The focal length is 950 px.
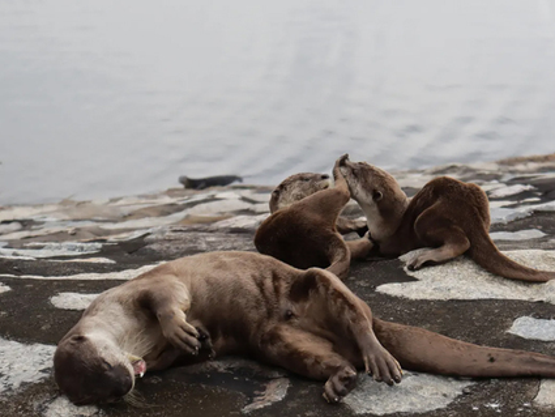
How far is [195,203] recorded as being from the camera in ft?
30.7

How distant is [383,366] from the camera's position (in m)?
3.01

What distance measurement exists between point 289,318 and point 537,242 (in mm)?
2091

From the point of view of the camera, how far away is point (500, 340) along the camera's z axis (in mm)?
3396

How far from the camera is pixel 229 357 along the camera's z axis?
3424mm

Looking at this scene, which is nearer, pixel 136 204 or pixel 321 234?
pixel 321 234

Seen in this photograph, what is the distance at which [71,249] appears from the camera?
6.28 metres

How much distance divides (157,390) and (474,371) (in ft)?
3.38

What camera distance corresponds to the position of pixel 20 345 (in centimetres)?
351

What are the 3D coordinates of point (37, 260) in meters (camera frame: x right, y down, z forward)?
(-1.36, 0.30, 5.47)

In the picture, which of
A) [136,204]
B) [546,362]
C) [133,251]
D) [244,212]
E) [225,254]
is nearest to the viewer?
[546,362]

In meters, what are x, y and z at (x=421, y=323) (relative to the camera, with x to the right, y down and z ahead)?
(0.56, 0.45, 3.66)

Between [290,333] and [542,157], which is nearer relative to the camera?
[290,333]

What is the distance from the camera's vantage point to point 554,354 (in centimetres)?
320

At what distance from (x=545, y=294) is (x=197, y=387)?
1562 millimetres

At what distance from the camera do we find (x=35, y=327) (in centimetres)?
371

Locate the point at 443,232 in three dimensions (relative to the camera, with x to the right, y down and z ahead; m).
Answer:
(0.79, 0.11, 4.52)

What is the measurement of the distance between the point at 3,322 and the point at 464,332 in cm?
178

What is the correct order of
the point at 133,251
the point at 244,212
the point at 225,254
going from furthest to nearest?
1. the point at 244,212
2. the point at 133,251
3. the point at 225,254

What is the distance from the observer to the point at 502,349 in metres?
3.06

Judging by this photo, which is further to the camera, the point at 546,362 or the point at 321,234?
the point at 321,234

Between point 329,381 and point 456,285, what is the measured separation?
1291 mm

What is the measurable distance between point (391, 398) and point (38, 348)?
1327 millimetres
